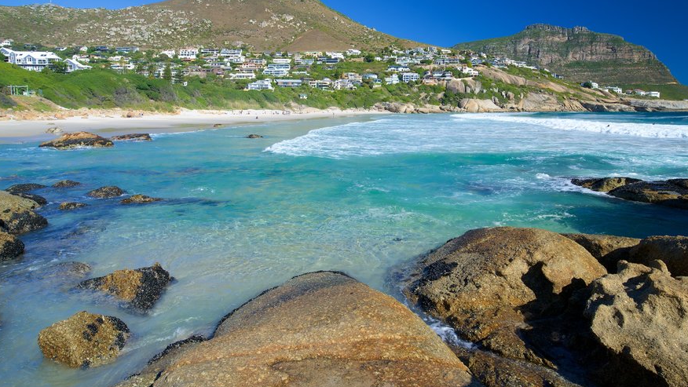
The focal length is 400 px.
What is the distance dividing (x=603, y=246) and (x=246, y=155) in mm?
17506

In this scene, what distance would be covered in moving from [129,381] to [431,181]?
11810mm

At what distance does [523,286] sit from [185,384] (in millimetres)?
4094

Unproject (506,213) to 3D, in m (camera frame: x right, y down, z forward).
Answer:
(4.02, 0.50, 9.86)

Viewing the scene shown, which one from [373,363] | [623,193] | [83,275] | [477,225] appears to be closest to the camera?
[373,363]

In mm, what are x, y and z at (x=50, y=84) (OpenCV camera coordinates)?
(-31451, -11761, 44030)

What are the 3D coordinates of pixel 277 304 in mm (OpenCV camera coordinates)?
(-754, 1275, 4686)

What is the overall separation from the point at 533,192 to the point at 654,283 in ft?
27.8

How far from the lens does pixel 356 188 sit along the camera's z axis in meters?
13.2

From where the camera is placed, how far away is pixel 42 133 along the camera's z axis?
94.2 ft

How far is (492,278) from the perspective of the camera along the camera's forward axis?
17.5ft

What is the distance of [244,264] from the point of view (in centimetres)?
711

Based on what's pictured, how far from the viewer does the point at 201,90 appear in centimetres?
6221

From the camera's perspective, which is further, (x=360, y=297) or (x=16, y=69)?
(x=16, y=69)

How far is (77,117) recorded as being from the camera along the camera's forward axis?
125 feet

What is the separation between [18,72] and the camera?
143 feet

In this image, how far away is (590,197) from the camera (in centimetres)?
1119

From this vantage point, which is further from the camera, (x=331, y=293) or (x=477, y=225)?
(x=477, y=225)

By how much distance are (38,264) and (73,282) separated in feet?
4.43

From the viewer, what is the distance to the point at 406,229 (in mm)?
8932

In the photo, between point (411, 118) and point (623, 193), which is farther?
point (411, 118)

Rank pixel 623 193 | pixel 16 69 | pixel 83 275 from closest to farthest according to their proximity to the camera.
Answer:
pixel 83 275
pixel 623 193
pixel 16 69

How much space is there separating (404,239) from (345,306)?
13.9ft
